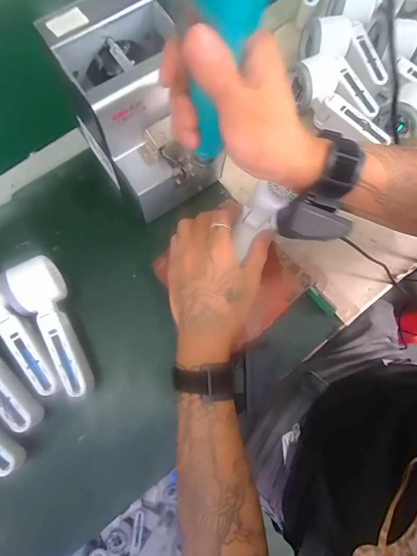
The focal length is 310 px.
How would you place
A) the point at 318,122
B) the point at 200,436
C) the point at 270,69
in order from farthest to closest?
the point at 318,122, the point at 200,436, the point at 270,69

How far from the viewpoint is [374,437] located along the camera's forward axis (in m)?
0.40

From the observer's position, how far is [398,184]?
289 mm

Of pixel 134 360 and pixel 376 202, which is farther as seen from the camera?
pixel 134 360

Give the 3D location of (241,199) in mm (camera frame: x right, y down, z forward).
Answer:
(43, -104, 429)

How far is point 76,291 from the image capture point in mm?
379

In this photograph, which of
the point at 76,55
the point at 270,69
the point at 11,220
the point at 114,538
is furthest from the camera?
the point at 114,538

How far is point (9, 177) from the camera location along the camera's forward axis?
1.354 feet

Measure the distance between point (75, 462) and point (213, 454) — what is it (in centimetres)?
17.0

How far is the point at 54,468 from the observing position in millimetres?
317

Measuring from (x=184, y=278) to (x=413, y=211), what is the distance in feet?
0.73

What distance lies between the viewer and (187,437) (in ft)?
0.91

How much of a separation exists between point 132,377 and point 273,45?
348 millimetres

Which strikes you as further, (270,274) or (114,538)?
(114,538)

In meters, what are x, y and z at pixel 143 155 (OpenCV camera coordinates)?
(-0.073, -0.134, 0.344)

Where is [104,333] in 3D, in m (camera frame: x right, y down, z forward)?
(-0.132, 0.072, 0.376)

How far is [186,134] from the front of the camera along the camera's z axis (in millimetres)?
250

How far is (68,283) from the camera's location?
1.248 feet

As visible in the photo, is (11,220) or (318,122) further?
(318,122)

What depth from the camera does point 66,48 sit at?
0.31 m

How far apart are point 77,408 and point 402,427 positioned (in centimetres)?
41.3

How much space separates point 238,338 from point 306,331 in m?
0.10

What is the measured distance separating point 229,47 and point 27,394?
37.7cm
